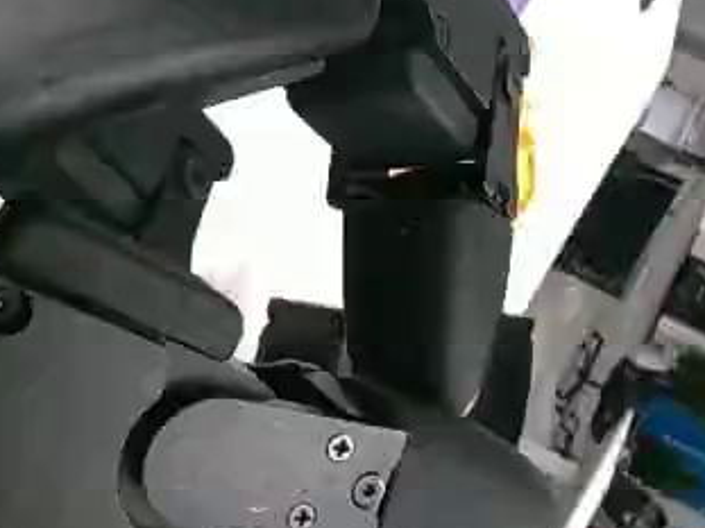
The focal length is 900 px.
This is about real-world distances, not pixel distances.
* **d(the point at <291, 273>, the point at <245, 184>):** 3 inches
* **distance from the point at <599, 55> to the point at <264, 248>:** 15 inches
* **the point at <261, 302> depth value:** 14 inches
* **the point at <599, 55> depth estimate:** 24 inches
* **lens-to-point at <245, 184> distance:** 12 inches
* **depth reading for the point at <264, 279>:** 14 inches
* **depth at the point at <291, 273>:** 14 inches
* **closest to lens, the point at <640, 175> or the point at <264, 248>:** the point at <264, 248>
